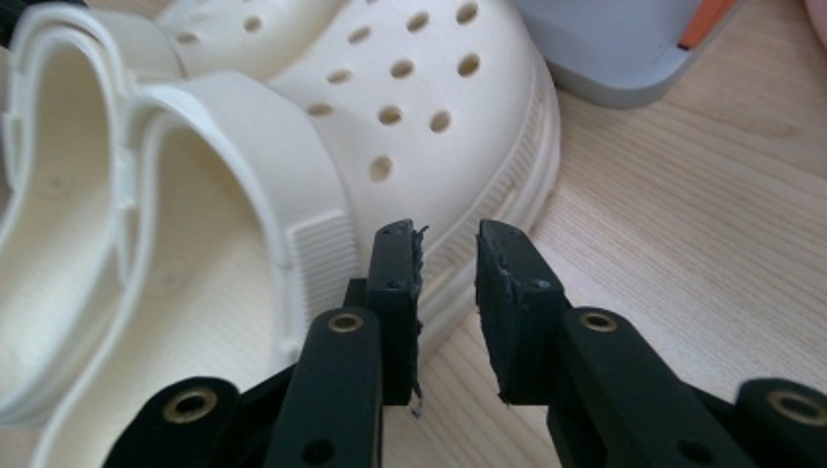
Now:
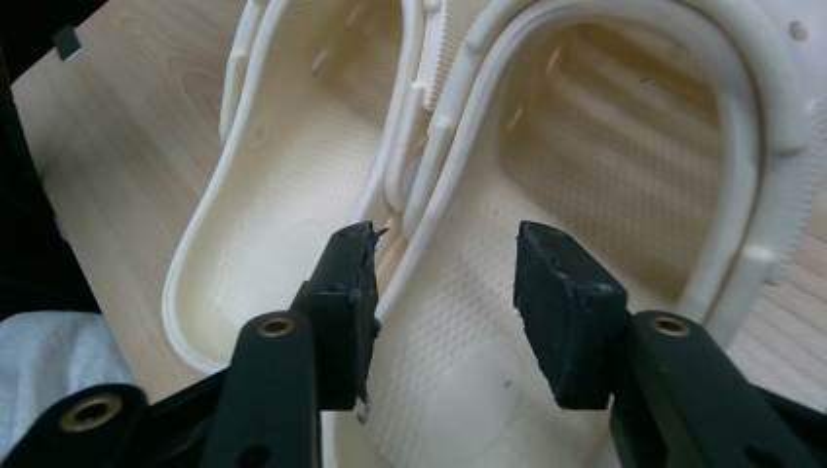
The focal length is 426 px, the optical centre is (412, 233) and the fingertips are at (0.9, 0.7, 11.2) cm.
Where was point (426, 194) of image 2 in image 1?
[128, 260]
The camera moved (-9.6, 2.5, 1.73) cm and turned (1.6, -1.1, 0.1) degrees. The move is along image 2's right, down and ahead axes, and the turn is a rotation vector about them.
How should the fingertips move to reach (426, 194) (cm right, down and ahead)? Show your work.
Same point in image 1: (128, 260)
Lens distortion: small
With the camera's turn undone = (128, 260) rotated by (-1.6, 1.1, -0.1) degrees = (139, 272)
Shift in x = 139 − 426 = -287 px
Pixels from centre = 139 − 412 = -273 px
Depth = (focal length × move right − pixels from centre × move ahead) / shift = (426 × (-9.6) − (-273) × 1.73) / (-287) = (-4089.6 − (-472.29)) / (-287) = -3617.31 / (-287) = 12.6 cm
Right of the camera = (x − centre x) × depth / focal length = (426 − 412) × 12.6 / 426 = 0.4 cm
Down from the camera = (y − centre y) × depth / focal length = (194 − 233) × 12.6 / 426 = -1.2 cm
Offset = (right, down, depth) − fingertips = (0.4, -1.2, 12.6) − (0.9, 0.7, 11.2) = (-0.5, -1.9, 1.4) cm
Between the fingers? no
